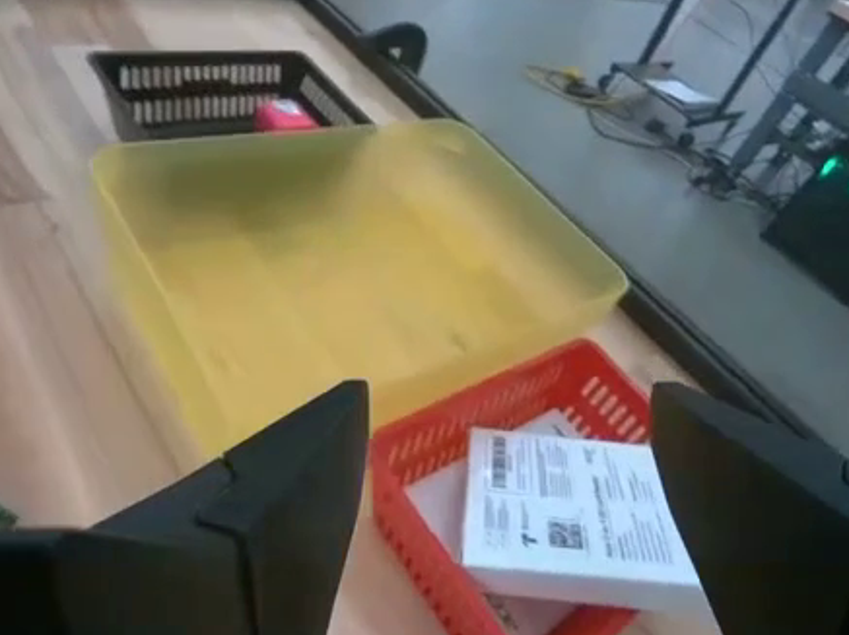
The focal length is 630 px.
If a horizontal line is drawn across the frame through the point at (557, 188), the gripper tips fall below it.
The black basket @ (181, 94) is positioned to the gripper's left.
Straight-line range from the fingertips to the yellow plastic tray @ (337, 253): 12.7 in.
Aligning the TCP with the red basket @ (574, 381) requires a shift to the right.
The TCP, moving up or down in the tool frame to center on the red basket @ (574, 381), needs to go 4.4 in down.
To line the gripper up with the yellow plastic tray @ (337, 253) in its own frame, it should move 3.4 in to the left and 2.6 in down.
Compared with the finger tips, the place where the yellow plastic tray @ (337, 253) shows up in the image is higher.
